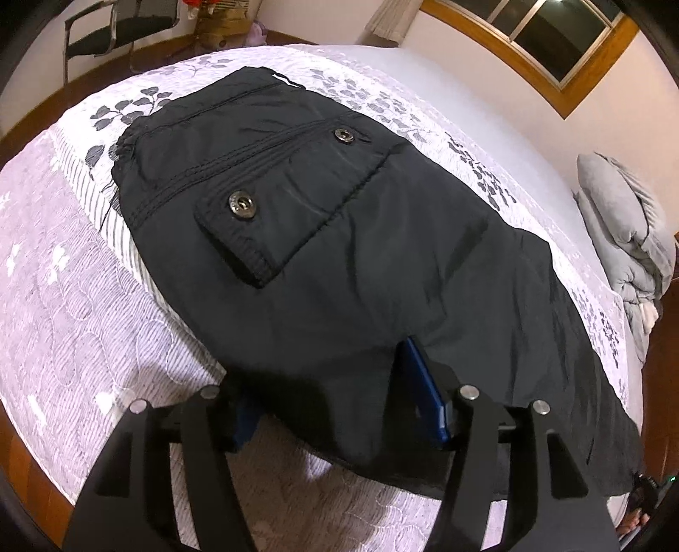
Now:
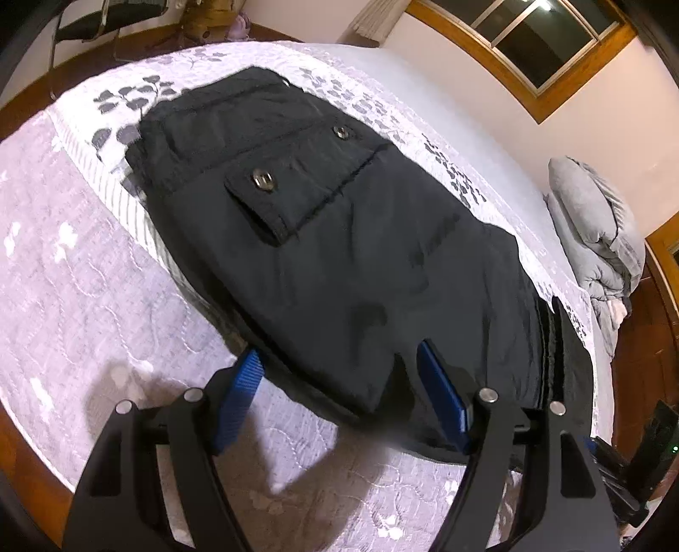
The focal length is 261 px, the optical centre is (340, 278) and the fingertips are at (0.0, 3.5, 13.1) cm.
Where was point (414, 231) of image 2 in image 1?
[432, 250]
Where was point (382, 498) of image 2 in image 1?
[380, 539]
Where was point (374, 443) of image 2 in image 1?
[375, 484]
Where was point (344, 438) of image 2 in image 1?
[340, 478]
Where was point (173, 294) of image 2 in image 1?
[158, 320]
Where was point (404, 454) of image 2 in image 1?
[410, 495]
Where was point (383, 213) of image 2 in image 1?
[395, 231]
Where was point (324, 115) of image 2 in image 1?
[325, 118]
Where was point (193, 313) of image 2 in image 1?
[177, 342]
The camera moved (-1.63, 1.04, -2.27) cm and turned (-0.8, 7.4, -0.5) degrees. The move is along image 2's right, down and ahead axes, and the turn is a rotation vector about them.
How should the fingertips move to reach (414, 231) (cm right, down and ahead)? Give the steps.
In image 1: (432, 250)
Lens distortion: small
Corrected for the turn = (432, 250) rotated by (0.8, -7.4, 0.5) degrees = (396, 248)
Disparity in x = 396 - 414 = -18 px
Pixels from centre = 396 - 340 = 56 px
Depth = (focal length * move right - pixels from centre * move ahead) / disparity = (261 * (-1.63) - 56 * (-2.27)) / (-18) = (-425.43 - (-127.12)) / (-18) = -298.31 / (-18) = 16.6 cm
Right of the camera ~ 4.9 cm
Down from the camera ~ -3.1 cm
Offset = (right, down, depth) - fingertips = (4.9, -3.1, 16.6) - (0.0, 3.5, 13.1) = (4.9, -6.6, 3.5) cm
Between the fingers? no
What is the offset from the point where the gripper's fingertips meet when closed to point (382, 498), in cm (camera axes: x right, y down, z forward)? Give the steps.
In image 1: (380, 539)
Lens distortion: too large to triangulate
Depth ~ 11.9 cm
Right of the camera ~ 2.6 cm
Down from the camera ~ 13.9 cm
Offset = (right, down, depth) - fingertips = (2.6, 13.9, 11.9) - (0.0, 3.5, 13.1) = (2.6, 10.4, -1.2) cm
Between the fingers? no
